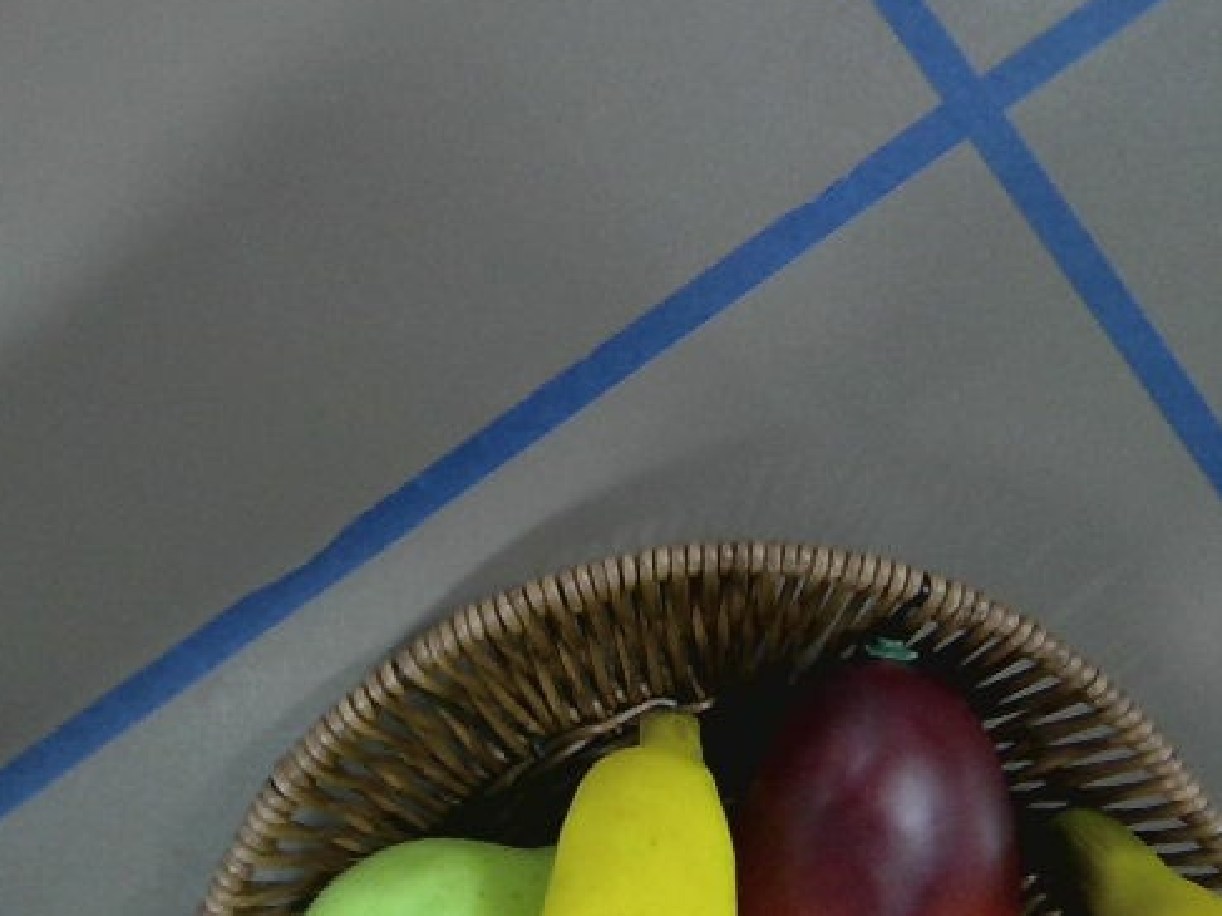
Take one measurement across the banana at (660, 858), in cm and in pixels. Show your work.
Real size ≈ 3.2 cm
Endpoints: (555, 858), (731, 858)
Apparent size = 731 − 555 = 176 px
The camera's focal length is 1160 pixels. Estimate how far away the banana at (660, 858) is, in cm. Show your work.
Depth = focal length × real size / apparent size = 1160 × 3.2 / 176 = 21.1 cm
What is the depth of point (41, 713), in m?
0.279
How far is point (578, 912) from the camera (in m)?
0.199
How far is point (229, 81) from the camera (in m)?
0.272
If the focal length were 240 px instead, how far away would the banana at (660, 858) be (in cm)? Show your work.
Depth = focal length × real size / apparent size = 240 × 3.2 / 176 = 4.4 cm
